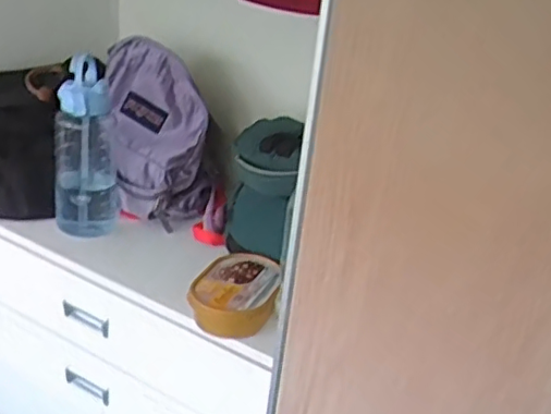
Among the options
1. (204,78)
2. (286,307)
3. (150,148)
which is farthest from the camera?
(204,78)

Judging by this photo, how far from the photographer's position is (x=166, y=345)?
3.420 ft

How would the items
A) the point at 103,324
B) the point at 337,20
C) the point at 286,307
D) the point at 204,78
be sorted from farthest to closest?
the point at 204,78 → the point at 103,324 → the point at 286,307 → the point at 337,20

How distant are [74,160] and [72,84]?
0.512ft

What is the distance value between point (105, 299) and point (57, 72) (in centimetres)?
45.6

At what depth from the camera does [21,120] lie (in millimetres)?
1205

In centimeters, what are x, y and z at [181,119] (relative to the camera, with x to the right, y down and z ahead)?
(-18.5, -17.3, 125.7)

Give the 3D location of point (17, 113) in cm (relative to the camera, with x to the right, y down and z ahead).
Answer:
(-48.1, -17.4, 120.1)

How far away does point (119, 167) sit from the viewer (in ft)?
3.98

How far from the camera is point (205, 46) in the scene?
1341 mm

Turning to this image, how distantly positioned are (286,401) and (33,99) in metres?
0.73

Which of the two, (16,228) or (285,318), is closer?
(285,318)

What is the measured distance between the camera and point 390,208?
70.7 cm

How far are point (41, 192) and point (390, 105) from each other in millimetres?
805

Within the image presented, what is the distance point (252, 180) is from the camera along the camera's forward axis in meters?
1.08

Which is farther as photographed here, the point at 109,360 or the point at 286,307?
the point at 109,360

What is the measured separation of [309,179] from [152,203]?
53.6 centimetres

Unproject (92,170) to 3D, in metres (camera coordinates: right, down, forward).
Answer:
(-0.338, -0.067, 1.180)

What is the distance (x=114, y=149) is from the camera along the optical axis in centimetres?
120.4

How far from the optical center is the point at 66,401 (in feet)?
4.10

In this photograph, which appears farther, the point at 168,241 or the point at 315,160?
the point at 168,241

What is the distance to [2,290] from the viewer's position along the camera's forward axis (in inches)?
49.30

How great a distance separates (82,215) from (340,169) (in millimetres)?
648
